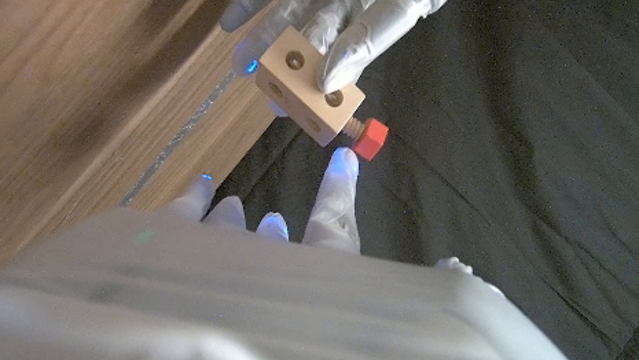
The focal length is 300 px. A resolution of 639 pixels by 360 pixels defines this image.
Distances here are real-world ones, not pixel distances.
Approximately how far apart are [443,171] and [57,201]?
626 mm

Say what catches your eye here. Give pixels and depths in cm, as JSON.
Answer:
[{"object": "wooden block", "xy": [311, 88], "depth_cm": 17.9}, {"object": "screw", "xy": [371, 135], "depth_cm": 17.1}]

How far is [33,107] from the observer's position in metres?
0.171

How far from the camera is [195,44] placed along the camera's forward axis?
0.263 m

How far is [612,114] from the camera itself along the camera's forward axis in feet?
2.342

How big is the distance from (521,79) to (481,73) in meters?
0.088

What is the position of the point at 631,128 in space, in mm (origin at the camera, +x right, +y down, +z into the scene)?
(662, -102, 714)

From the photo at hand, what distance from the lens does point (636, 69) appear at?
0.736m

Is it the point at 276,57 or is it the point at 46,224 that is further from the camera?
the point at 46,224

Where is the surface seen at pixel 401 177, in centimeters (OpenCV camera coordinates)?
(16.5, -0.4, 63.8)

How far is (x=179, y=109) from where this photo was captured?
0.996ft

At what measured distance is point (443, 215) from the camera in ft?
2.089

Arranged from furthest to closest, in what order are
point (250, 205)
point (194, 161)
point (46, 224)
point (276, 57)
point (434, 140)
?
point (434, 140) > point (250, 205) > point (194, 161) > point (46, 224) > point (276, 57)

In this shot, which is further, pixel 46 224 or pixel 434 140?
pixel 434 140

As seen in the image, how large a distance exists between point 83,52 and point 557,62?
2.860ft

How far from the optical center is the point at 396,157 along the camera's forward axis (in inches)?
25.30

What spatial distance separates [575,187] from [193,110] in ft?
2.490

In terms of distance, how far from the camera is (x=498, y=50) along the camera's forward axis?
2.319 feet
